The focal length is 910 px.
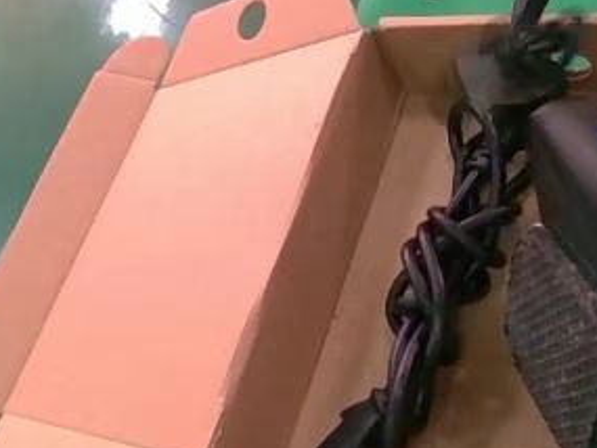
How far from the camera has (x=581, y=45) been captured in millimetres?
422

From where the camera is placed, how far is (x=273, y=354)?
412 millimetres

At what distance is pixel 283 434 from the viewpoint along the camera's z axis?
418 millimetres

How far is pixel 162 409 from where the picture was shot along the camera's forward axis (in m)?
0.423

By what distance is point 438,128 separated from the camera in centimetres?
47.3

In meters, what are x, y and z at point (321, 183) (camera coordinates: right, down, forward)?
(0.009, -0.019, 0.438)

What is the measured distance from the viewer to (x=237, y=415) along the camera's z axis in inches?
15.62

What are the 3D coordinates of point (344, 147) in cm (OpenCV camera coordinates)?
(2.1, -3.7, 45.3)

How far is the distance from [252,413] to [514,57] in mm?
196

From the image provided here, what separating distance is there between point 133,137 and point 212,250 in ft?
0.393

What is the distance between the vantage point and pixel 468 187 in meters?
0.423

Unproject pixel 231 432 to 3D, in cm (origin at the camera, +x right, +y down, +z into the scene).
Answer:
(-3.0, 9.0, 39.5)

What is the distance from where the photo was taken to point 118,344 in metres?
0.462

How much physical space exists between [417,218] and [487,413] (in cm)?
10.1

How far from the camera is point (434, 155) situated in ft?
1.525

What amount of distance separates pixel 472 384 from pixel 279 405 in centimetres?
8.4
